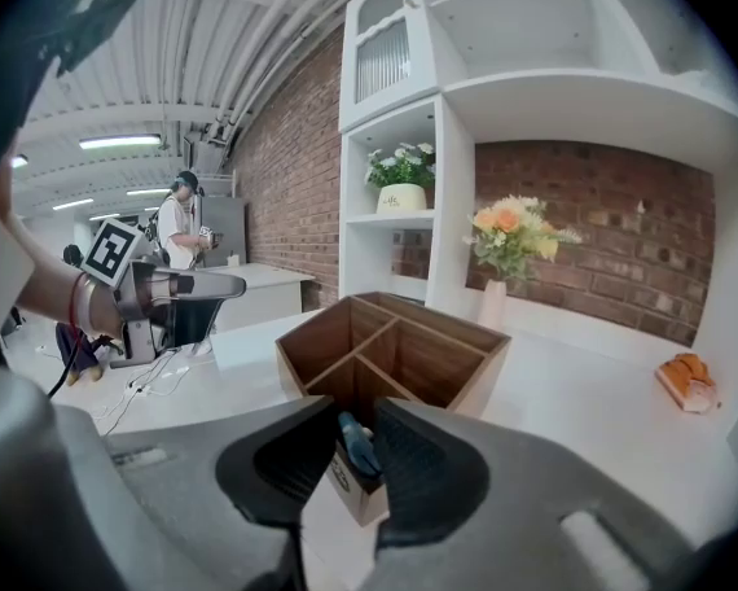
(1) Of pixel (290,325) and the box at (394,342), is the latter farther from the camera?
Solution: no
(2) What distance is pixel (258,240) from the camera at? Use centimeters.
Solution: 186.5 centimetres
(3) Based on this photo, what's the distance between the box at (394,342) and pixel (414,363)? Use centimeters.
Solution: 3.0 centimetres
